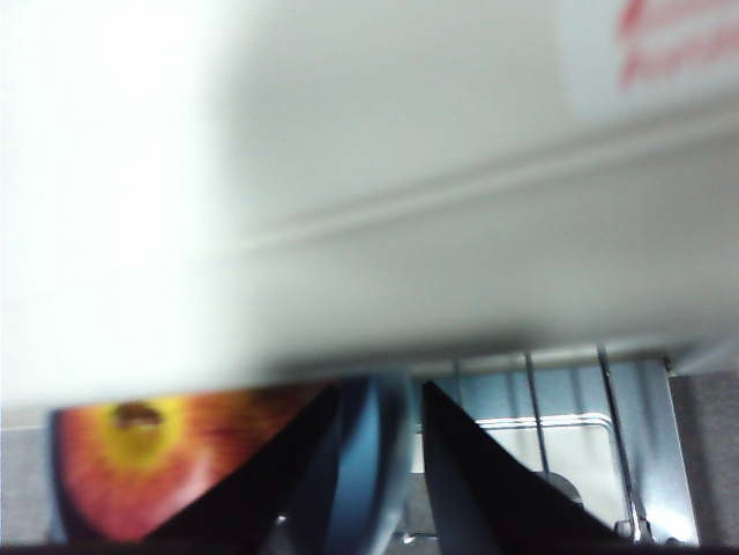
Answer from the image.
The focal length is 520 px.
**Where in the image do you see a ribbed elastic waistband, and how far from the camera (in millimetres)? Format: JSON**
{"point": null, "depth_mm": null}

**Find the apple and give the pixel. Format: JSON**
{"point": [140, 464]}

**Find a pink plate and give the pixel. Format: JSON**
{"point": null}

